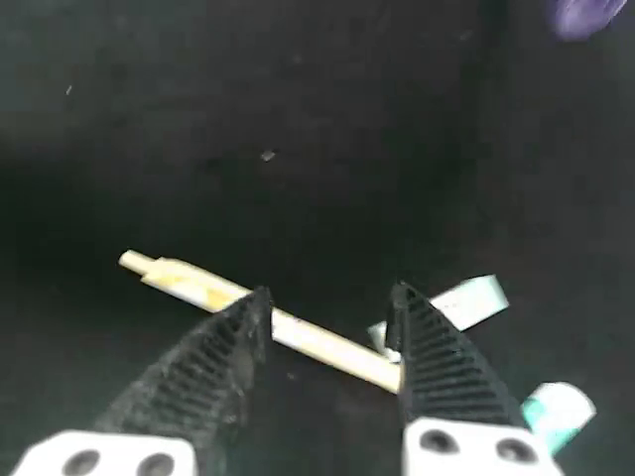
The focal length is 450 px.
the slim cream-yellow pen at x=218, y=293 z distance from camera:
18.7 centimeters
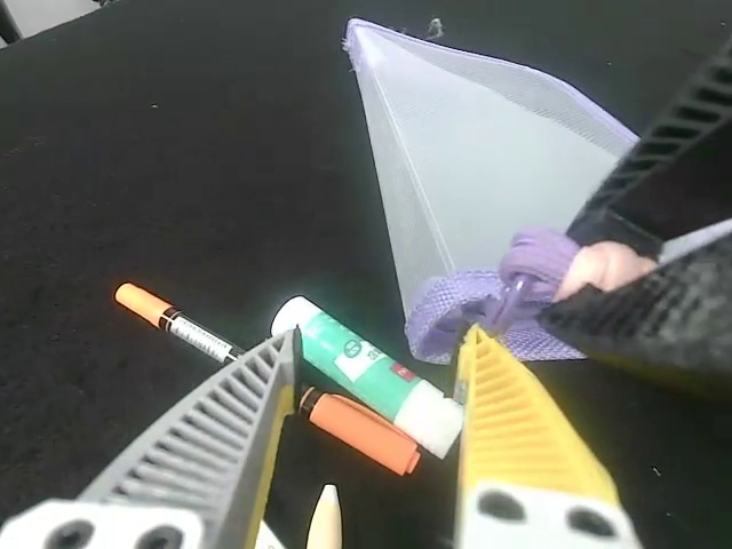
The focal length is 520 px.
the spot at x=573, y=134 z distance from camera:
28.8 centimeters
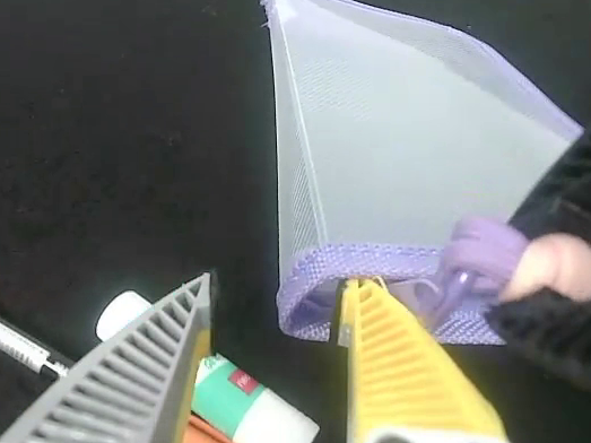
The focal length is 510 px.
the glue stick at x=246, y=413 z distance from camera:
17.1 centimeters
